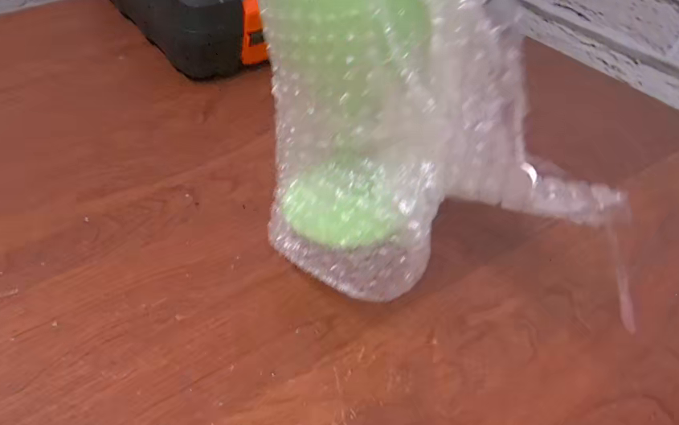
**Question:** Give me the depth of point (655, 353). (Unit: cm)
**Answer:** Roughly 33.1 cm.

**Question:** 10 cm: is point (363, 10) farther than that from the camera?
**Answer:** Yes.

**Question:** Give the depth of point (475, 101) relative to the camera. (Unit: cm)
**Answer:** Roughly 26.0 cm.

